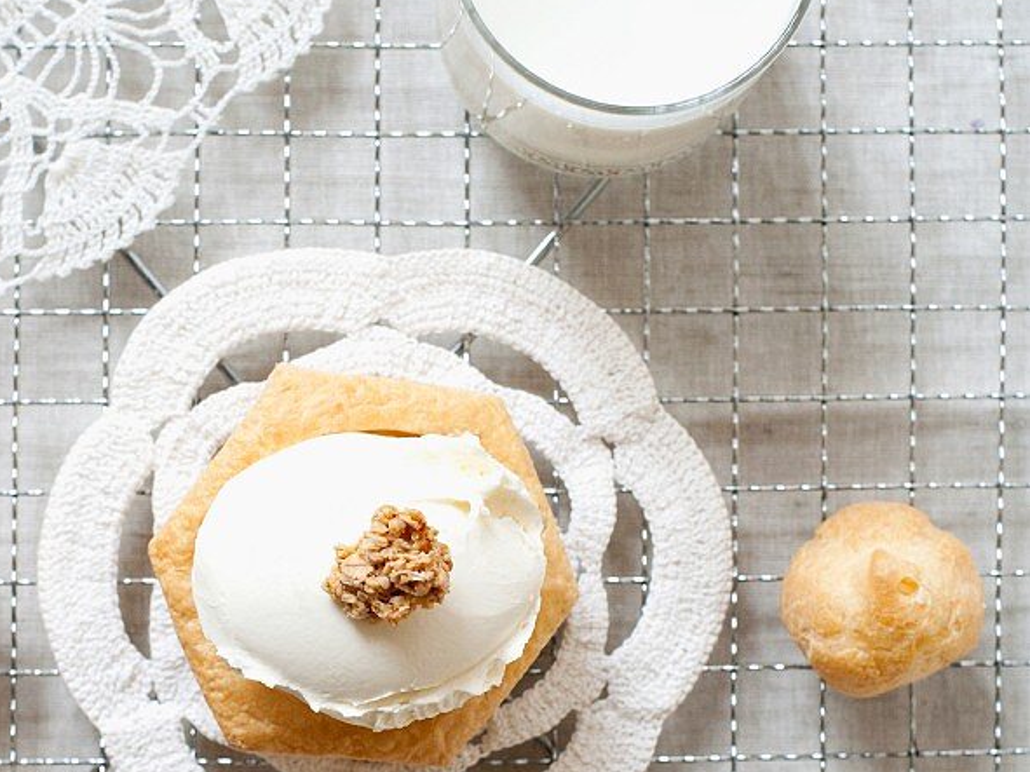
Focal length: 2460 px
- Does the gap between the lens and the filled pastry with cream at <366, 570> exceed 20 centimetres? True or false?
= True
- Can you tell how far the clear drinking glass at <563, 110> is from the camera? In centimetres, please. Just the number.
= 51
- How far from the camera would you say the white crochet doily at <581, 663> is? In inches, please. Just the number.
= 22
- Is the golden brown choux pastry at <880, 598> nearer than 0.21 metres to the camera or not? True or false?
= False
